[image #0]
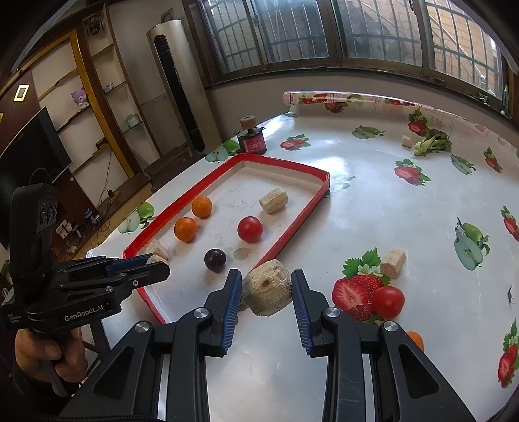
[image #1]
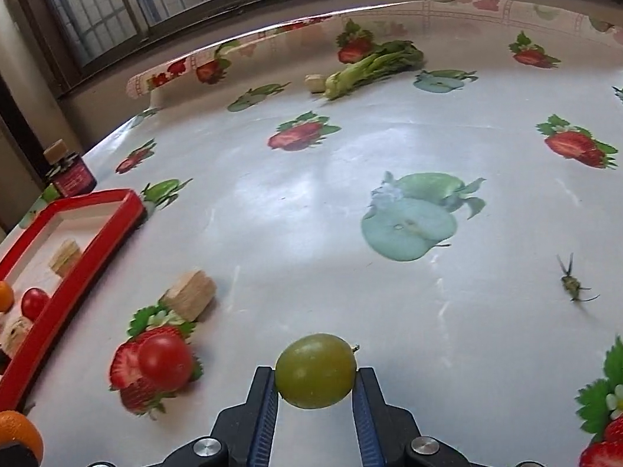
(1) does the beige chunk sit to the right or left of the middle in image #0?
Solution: right
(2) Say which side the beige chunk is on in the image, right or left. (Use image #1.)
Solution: left
